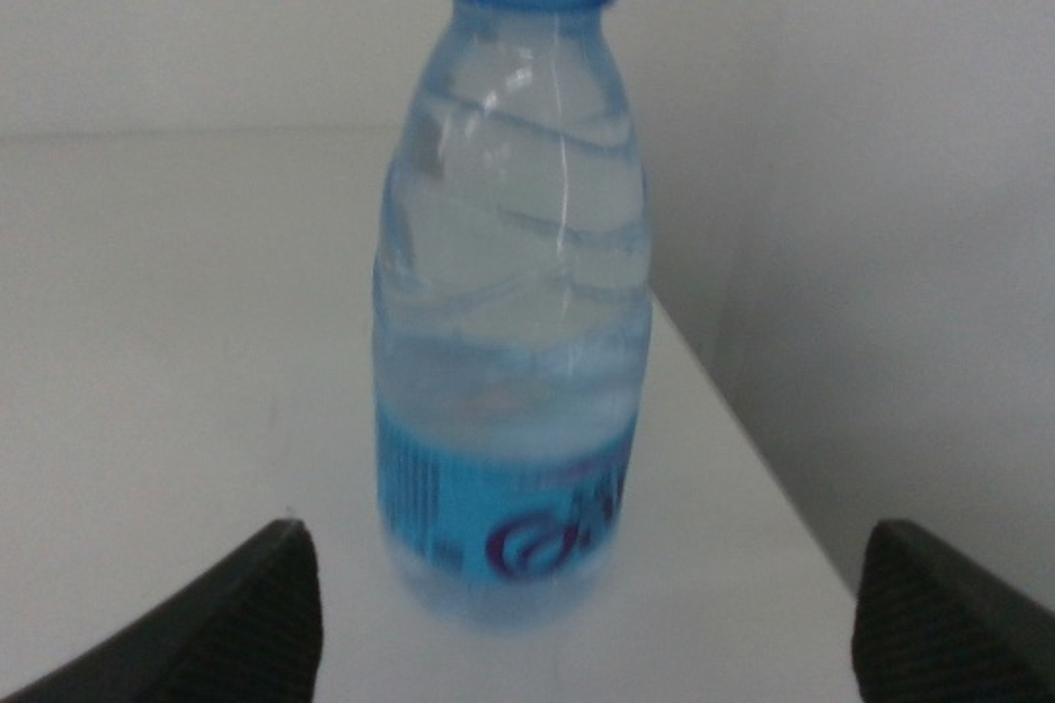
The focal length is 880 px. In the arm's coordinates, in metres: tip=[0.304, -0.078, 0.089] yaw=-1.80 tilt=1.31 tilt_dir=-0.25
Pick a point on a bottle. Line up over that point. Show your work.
Bottle: at (512, 516)
Going straight down, the gripper lands: below the picture
Gap right in the picture ≈ -0.009 m
Gap up in the picture ≈ 0.052 m
Picture right, in the arm's axes = (cos(yaw), sin(yaw)) = (cos(-1.80), sin(-1.80)) = (-0.227, -0.974)
Picture up, in the arm's axes = (-sin(yaw), cos(yaw)) = (0.974, -0.227)
Move = gap right × picture right + gap up × picture up = -0.009 × (-0.227, -0.974) + 0.052 × (0.974, -0.227) = (0.053, -0.003) m
New position = tip + move = (0.304, -0.078) + (0.053, -0.003) = (0.357, -0.081) m
Distance to move = √(0.053² + (-0.003)²) = 0.053 m
Already lined up (within 0.02 m)? 0.053 ≥ 0.02, so no
